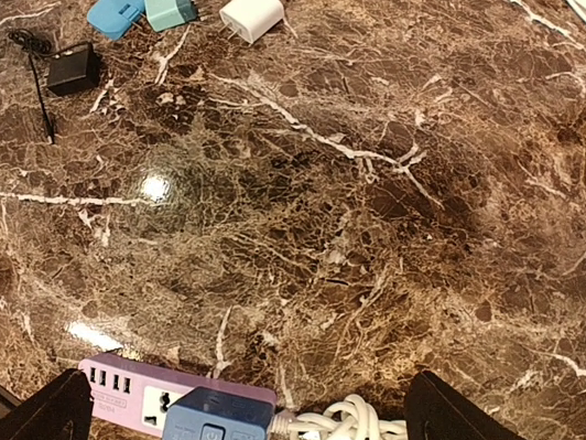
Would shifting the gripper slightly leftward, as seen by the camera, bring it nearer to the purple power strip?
yes
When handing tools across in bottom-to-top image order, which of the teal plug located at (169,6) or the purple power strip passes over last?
the teal plug
